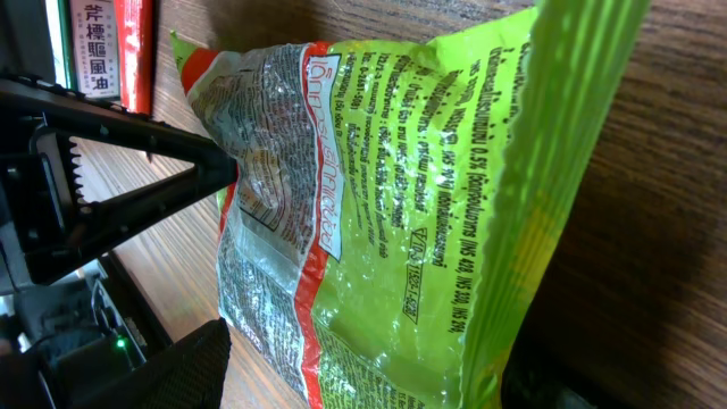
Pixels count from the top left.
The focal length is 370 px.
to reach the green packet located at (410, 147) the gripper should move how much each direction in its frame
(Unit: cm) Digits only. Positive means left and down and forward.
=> -0.9, -5.3, -0.7
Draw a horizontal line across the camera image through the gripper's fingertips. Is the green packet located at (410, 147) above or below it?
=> above
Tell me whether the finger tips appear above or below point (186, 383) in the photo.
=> above
